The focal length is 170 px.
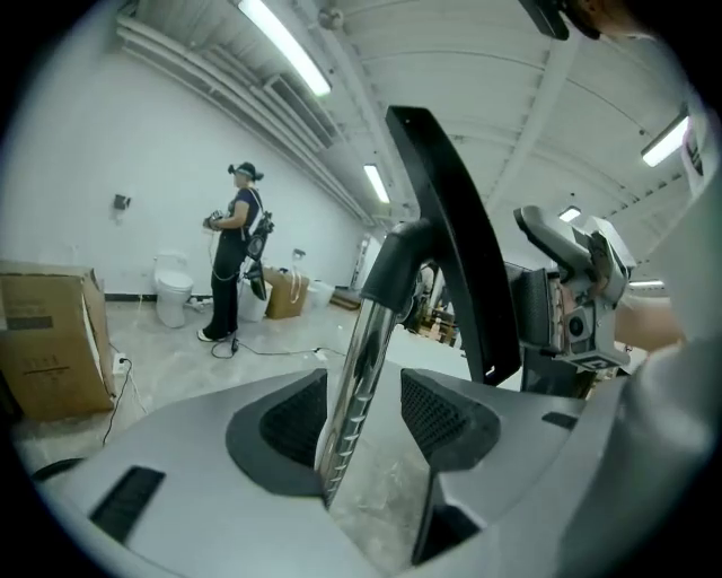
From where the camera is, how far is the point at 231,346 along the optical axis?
4.102ft

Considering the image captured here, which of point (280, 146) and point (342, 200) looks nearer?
point (280, 146)

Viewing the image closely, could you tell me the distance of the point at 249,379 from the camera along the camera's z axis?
3.318 feet

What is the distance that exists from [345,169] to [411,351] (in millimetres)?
3318

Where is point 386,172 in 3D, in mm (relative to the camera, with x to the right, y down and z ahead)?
(415, -2063, 2712)

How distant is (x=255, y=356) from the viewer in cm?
129.6

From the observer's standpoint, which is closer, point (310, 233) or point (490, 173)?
point (490, 173)

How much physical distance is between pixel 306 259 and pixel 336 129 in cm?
243.4

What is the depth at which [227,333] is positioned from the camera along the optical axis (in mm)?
1347

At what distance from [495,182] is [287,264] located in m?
3.799

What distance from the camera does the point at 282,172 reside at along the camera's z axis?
231.6 centimetres

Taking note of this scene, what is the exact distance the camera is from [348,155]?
2.438 meters

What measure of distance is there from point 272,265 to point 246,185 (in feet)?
5.468

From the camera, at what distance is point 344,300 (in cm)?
418.8

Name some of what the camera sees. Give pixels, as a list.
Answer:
- vacuum wand (355, 374)
- nozzle (457, 226)

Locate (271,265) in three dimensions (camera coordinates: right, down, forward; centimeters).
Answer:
(-148.3, -34.1, 254.9)

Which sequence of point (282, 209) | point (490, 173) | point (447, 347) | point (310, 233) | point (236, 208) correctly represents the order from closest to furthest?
point (236, 208) < point (447, 347) < point (490, 173) < point (282, 209) < point (310, 233)

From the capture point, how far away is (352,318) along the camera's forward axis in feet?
11.241
